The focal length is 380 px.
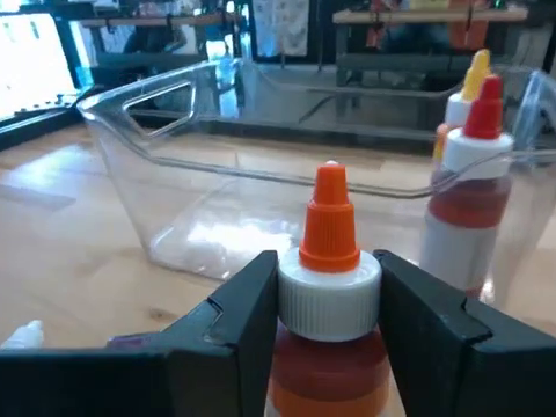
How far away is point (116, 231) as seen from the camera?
29.9cm

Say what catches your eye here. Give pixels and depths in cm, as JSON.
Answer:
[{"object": "orange-capped bottle", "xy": [330, 291], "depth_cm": 8.5}]

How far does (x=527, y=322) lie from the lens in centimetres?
19.3

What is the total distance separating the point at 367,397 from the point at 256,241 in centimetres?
13.6

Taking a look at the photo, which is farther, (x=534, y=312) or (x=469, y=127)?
(x=534, y=312)

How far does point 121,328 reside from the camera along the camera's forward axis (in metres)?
0.212

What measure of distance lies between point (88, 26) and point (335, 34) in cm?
184.8

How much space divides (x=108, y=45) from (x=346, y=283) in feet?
11.114

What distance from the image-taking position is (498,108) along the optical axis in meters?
0.153

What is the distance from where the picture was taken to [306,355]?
3.63 inches

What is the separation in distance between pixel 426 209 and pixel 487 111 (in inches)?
1.98

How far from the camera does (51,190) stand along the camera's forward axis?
373 mm

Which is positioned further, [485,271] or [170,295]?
[170,295]

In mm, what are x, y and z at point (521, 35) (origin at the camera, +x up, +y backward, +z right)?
(1251, -2599, 1761)

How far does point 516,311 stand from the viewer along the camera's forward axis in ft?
0.659

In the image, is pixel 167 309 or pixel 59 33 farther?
pixel 59 33

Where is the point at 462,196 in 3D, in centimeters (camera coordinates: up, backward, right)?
(0.6, -16.5, 8.4)

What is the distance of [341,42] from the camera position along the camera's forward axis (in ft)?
9.284
